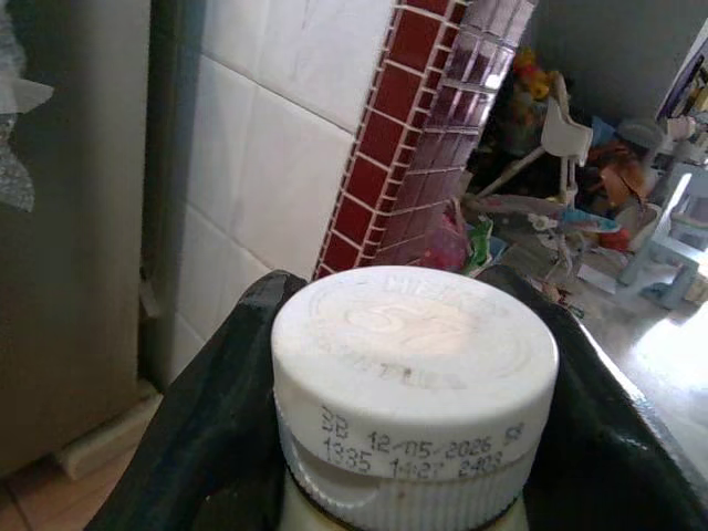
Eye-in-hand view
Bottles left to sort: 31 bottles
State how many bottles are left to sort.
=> 31 bottles
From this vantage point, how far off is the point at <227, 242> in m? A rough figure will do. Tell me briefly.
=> Roughly 0.70 meters from the viewpoint.
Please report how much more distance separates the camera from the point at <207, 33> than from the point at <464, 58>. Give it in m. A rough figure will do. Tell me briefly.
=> By about 0.18 meters.
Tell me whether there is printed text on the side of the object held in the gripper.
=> Yes, there is dark printed text on its side.
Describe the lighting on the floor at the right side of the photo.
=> Bright, with strong glare
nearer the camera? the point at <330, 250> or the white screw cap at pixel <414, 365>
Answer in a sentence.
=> It looks like the white screw cap at pixel <414, 365> is nearer.
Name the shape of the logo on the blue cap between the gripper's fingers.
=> The cap is white, not blue, and its raised logo is too faint to make out clearly.
